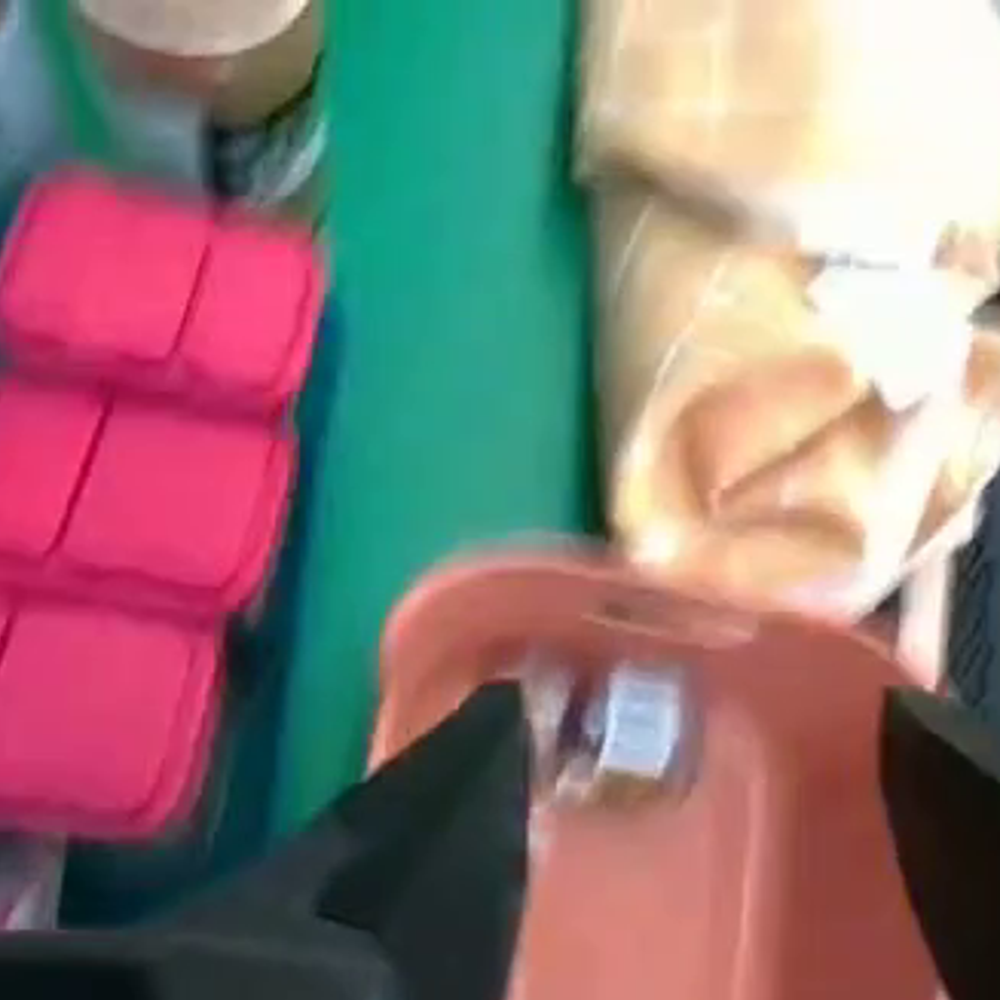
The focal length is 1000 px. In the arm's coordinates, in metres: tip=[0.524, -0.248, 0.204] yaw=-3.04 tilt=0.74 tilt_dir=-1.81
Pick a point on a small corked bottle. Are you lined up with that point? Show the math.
Small corked bottle: pixel (622, 729)
Going straight down, the gripper lands at: (508, 809)
Gap right in the image: about 0.035 m
Gap up in the image: about 0.024 m
Image right, in the arm's axes = (cos(yaw), sin(yaw)) = (cos(-3.04), sin(-3.04)) = (-0.995, -0.101)
Image up, in the arm's axes = (-sin(yaw), cos(yaw)) = (0.101, -0.995)
Move = gap right * image right + gap up * image up = 0.035 * (-0.995, -0.101) + 0.024 * (0.101, -0.995) = (-0.032, -0.027) m
Goal = tip + move = (0.524, -0.248) + (-0.032, -0.027) = (0.492, -0.275) m
Length of the move = sqrt((-0.032)^2 + (-0.027)^2) = 0.042 m
Lined up (within 0.02 m)? 0.042 >= 0.02, so no
